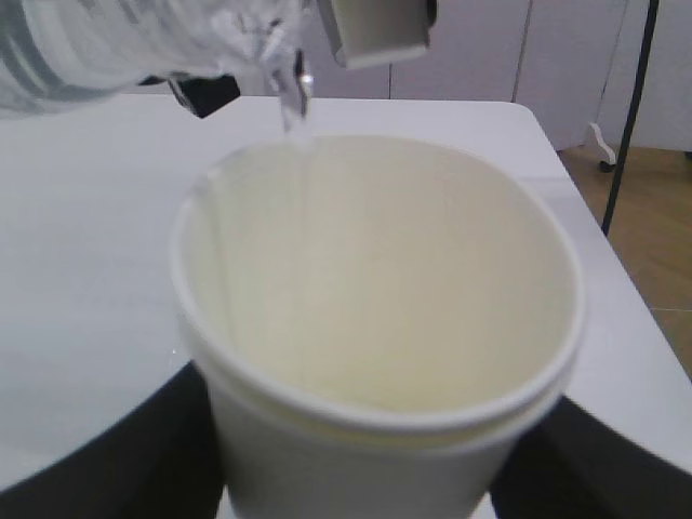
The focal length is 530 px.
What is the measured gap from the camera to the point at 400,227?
0.130 m

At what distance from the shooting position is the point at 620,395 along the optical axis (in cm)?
24.4

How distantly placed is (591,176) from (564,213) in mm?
2003

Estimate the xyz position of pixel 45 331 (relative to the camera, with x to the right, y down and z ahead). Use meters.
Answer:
(-0.155, 0.046, 0.278)

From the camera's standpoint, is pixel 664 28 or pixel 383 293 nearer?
pixel 383 293

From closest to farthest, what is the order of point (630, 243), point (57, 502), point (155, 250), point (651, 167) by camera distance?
1. point (57, 502)
2. point (155, 250)
3. point (630, 243)
4. point (651, 167)

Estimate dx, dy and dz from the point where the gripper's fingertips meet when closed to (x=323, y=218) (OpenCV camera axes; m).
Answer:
(-0.008, -0.037, 0.010)

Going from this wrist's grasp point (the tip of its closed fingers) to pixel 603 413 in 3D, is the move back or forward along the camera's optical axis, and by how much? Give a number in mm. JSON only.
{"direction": "forward", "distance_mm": 115}

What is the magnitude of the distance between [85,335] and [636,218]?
6.676 ft

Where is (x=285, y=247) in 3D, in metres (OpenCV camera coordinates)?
(-0.015, 0.001, 0.130)

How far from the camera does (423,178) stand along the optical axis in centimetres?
12.4

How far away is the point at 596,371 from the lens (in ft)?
0.841

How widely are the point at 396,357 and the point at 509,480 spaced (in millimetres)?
54

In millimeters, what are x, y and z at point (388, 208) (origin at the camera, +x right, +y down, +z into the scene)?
(10, -8, 129)

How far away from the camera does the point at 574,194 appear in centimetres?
40.3

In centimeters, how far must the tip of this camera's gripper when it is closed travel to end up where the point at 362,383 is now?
3.6

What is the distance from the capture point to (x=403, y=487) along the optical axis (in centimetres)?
7.5

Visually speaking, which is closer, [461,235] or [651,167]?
[461,235]

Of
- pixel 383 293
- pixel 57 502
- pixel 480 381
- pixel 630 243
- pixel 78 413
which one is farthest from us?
pixel 630 243

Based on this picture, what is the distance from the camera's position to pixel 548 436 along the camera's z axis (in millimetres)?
81

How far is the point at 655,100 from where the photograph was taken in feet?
6.762

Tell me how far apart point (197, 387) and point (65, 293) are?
24.7 centimetres

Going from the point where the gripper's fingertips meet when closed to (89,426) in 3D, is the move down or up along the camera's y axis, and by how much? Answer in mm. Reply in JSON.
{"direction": "down", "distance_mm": 47}

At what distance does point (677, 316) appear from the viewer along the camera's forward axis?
1.495 m

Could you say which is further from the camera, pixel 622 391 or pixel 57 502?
pixel 622 391

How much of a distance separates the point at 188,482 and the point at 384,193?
0.073m

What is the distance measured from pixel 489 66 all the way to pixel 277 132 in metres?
1.635
